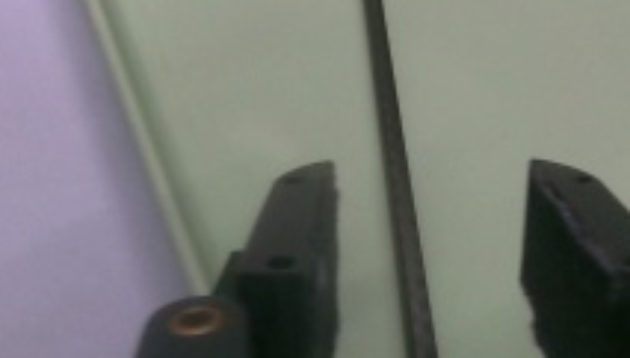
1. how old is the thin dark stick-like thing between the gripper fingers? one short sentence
Can't tell its age from a photo.
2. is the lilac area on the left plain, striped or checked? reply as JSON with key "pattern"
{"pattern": "plain"}
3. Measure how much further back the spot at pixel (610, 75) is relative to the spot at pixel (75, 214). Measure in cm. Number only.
4.9
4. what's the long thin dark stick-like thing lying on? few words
a pale green surface
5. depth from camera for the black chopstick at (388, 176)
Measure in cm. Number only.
15.2
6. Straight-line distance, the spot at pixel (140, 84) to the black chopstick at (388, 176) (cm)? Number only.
6.1
